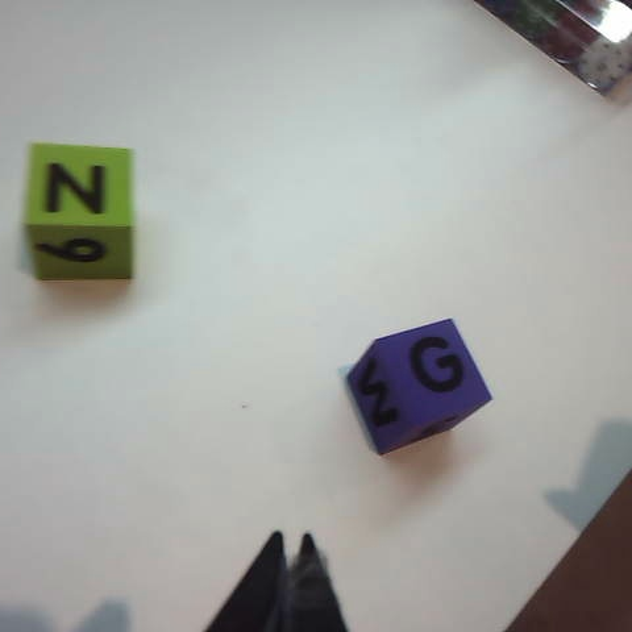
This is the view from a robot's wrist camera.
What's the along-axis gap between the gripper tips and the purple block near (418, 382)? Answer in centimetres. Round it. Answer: 19
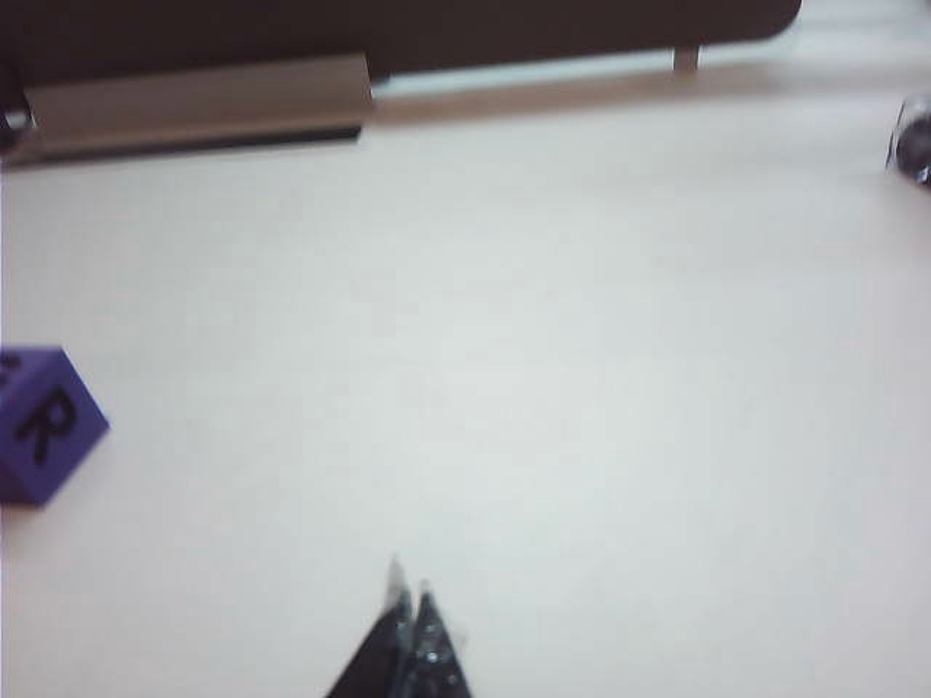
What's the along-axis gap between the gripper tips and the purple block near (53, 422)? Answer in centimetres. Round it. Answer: 16
